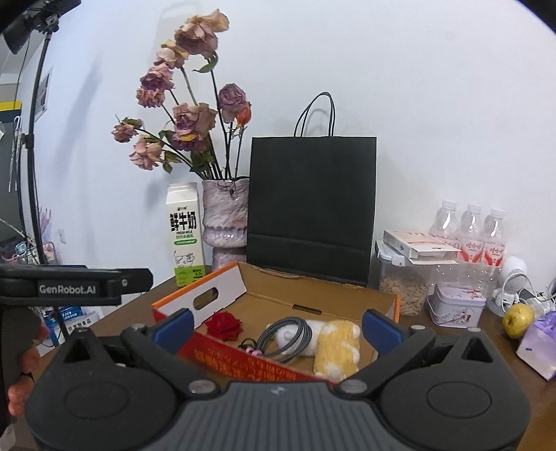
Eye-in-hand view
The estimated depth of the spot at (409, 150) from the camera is 46.6 cm.
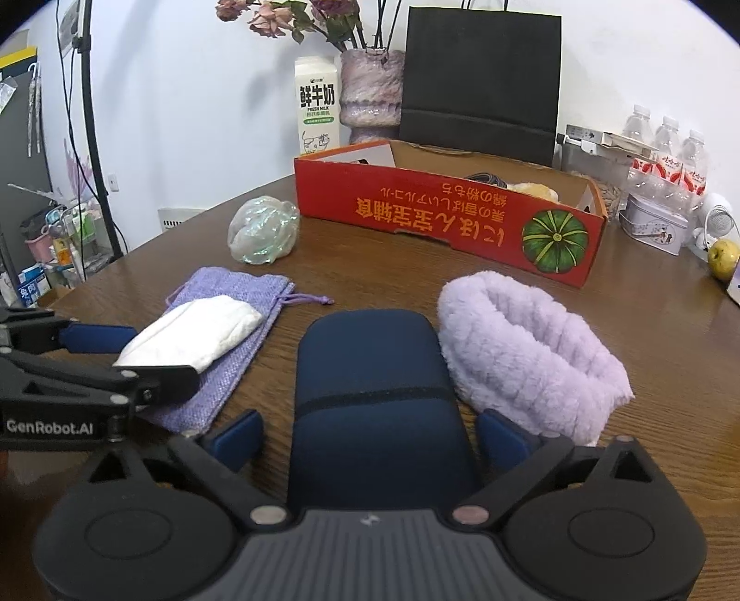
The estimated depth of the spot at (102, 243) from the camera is 128.5 cm.
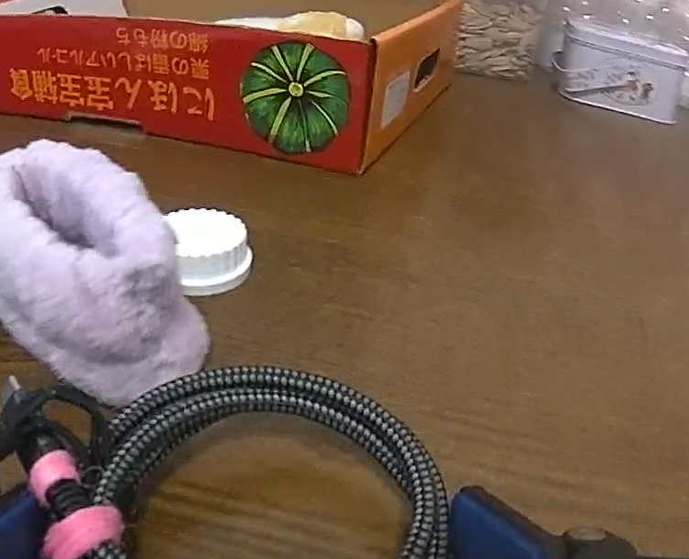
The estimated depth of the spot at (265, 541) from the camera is 15.6 cm.
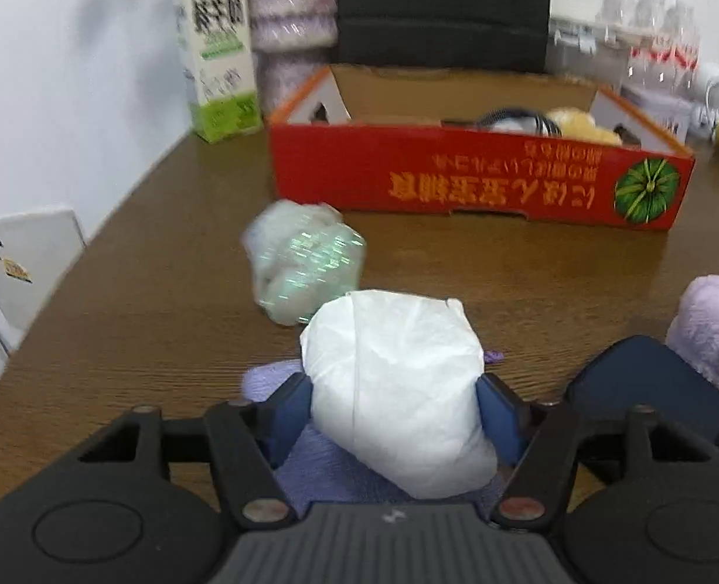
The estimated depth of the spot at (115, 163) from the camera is 66.7 cm.
